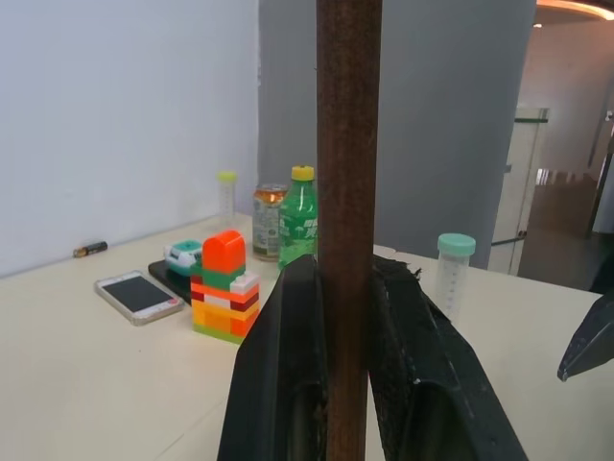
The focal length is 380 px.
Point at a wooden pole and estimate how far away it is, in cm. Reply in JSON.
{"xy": [348, 23], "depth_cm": 6.9}
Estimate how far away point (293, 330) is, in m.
0.066
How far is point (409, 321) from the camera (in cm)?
6.7
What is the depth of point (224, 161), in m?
0.808
